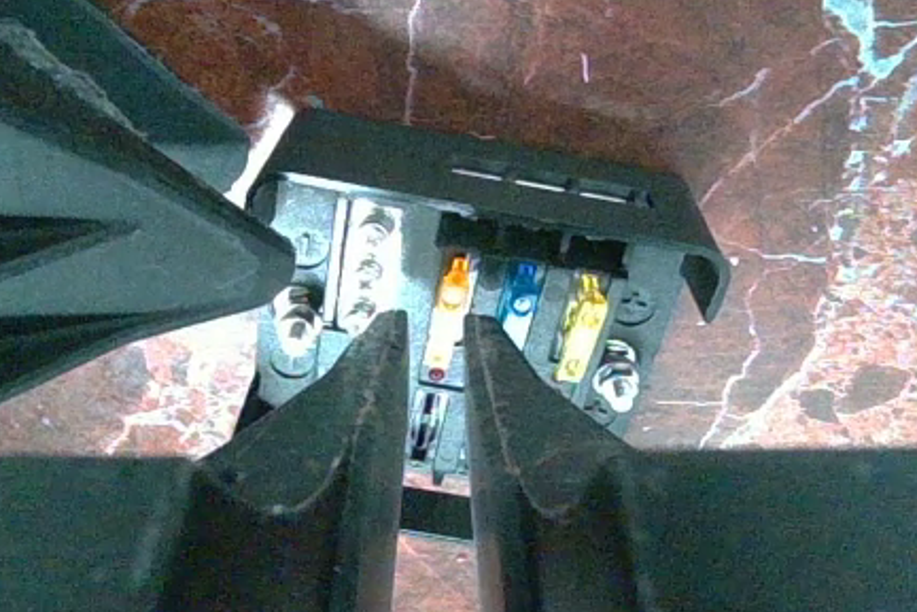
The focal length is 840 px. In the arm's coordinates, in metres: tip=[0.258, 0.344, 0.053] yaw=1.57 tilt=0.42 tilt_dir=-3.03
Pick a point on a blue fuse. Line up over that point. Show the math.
Blue fuse: at (523, 292)
Spot straight below the gripper: (408, 326)
Offset right in the image: about 0.021 m
Offset up in the image: about 0.002 m
Image right, in the arm's axes = (cos(yaw), sin(yaw)) = (cos(1.57), sin(1.57)) = (0.001, 1.000)
Image up, in the arm's axes = (-sin(yaw), cos(yaw)) = (-1.000, 0.001)
Move = offset right * image right + offset up * image up = 0.021 * (0.001, 1.000) + 0.002 * (-1.000, 0.001) = (-0.002, 0.021) m
Target = tip + move = (0.258, 0.344) + (-0.002, 0.021) = (0.256, 0.365) m
Length of the move = sqrt((-0.002)^2 + 0.021^2) = 0.021 m
Lined up to begin with (within 0.02 m)? 0.021 >= 0.02, so no
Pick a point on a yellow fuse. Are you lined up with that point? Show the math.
Yellow fuse: at (584, 319)
Spot straight below the gripper: (408, 326)
Offset right in the image: about 0.032 m
Offset up in the image: about -0.002 m
Image right, in the arm's axes = (cos(yaw), sin(yaw)) = (cos(1.57), sin(1.57)) = (0.001, 1.000)
Image up, in the arm's axes = (-sin(yaw), cos(yaw)) = (-1.000, 0.001)
Move = offset right * image right + offset up * image up = 0.032 * (0.001, 1.000) + (-0.002) * (-1.000, 0.001) = (0.002, 0.032) m
Target = tip + move = (0.258, 0.344) + (0.002, 0.032) = (0.260, 0.376) m
Length of the move = sqrt(0.002^2 + 0.032^2) = 0.032 m
Lined up (within 0.02 m)? 0.032 >= 0.02, so no
